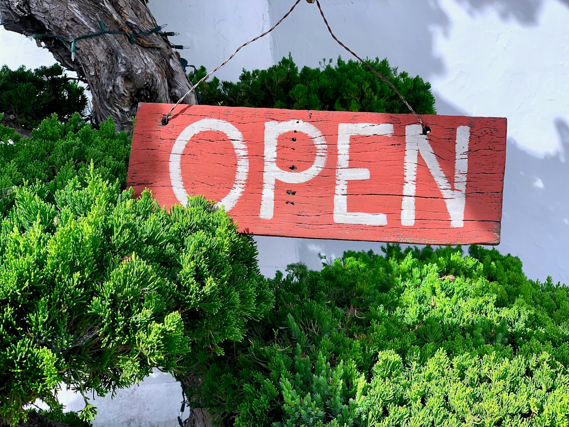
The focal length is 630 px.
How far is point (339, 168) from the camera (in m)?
0.767
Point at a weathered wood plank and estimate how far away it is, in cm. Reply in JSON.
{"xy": [330, 172], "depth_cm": 76.7}
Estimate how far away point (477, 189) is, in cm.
75.9
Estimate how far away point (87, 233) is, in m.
0.601
